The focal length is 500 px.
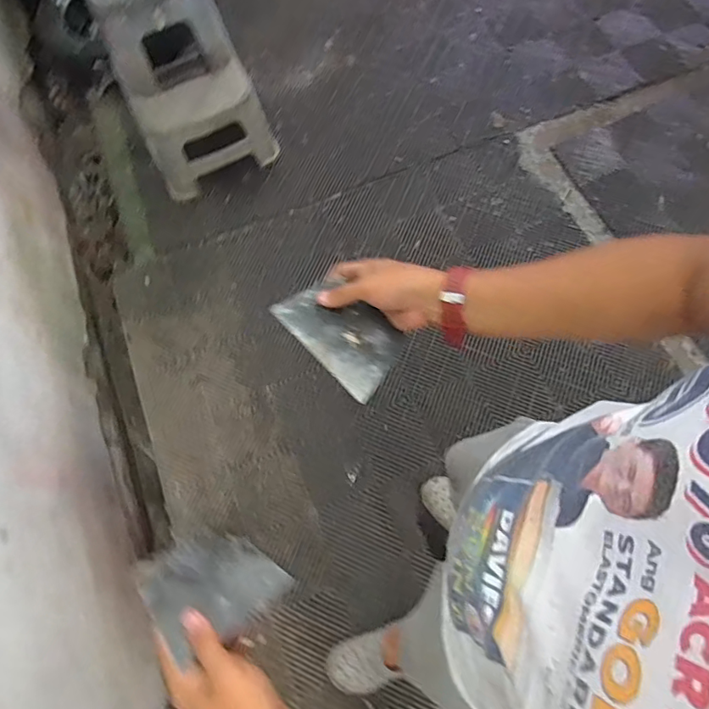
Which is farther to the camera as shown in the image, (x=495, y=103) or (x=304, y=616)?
(x=495, y=103)

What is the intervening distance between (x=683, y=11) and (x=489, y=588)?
8.503ft

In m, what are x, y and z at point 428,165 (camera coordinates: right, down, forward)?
(0.279, -0.723, 1.857)

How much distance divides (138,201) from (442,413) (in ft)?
4.555

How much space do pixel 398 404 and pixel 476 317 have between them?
108.7 cm

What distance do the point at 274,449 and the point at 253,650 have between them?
526mm

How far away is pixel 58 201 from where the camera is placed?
179.1 centimetres

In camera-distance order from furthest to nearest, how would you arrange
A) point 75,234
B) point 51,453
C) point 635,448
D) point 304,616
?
point 75,234 > point 304,616 > point 51,453 > point 635,448

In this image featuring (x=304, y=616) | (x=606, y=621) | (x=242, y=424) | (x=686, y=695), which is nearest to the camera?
(x=686, y=695)

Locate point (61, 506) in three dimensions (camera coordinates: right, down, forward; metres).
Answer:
(-0.673, 0.344, 1.138)

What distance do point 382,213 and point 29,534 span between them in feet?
4.578

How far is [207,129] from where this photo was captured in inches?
62.49

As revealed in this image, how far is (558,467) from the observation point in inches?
15.63

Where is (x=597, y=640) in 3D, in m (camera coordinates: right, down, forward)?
(0.132, 0.155, 0.285)

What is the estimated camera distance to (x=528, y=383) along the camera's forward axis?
62.53 inches

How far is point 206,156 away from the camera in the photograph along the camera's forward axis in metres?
1.688

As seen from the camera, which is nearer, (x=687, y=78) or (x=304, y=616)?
(x=304, y=616)

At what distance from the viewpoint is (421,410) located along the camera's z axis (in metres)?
1.580

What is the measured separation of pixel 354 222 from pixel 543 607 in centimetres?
155.3

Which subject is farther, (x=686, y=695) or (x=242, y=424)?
(x=242, y=424)

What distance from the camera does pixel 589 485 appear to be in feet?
1.171

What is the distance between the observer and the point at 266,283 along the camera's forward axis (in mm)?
1787

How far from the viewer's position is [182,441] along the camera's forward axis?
1.538 meters
